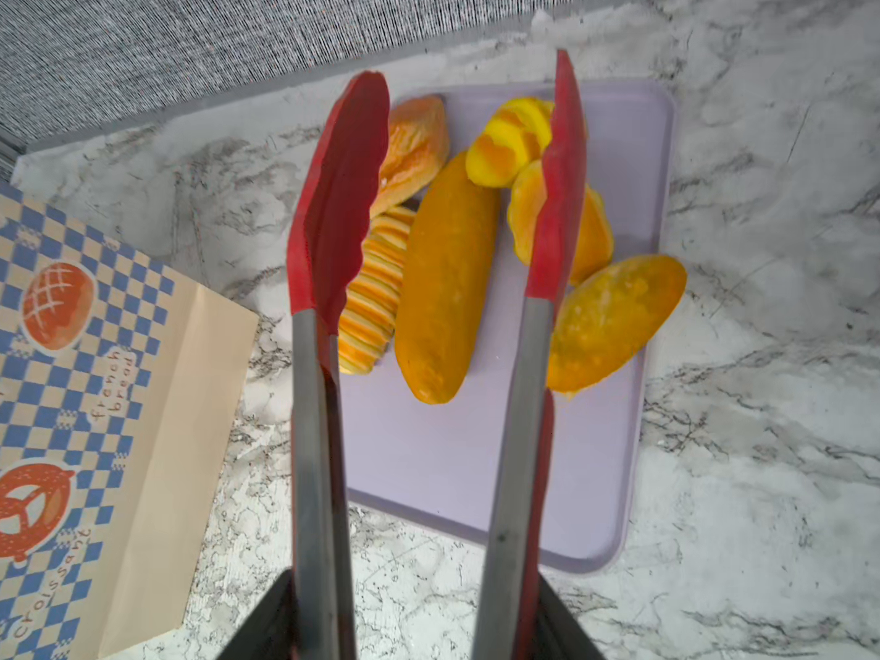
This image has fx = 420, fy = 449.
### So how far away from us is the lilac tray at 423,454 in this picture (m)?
approx. 0.346m

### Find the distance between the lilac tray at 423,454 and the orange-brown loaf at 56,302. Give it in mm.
approx. 266mm

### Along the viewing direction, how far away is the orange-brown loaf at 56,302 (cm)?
approx. 25.4cm

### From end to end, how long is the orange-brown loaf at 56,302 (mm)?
approx. 50mm

